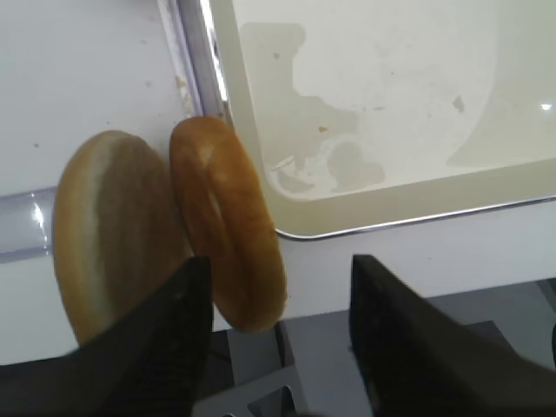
<question>In the image from the wrist camera, what shift lines the gripper up on the upright bun halves? Use mm. Count right and down as positive.</question>
<answer>(-17, -10)</answer>
<question>How far to the side of the end effector does the tray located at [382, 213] lie? Use mm. Count right as positive.</question>
<answer>49</answer>
<question>what's the forward distance to the upright bun halves from the fingertips along the approach axis
Use mm.</question>
<answer>21</answer>
<question>fingertips to the tray, forward component along the gripper's axis only? Use mm.</question>
<answer>81</answer>
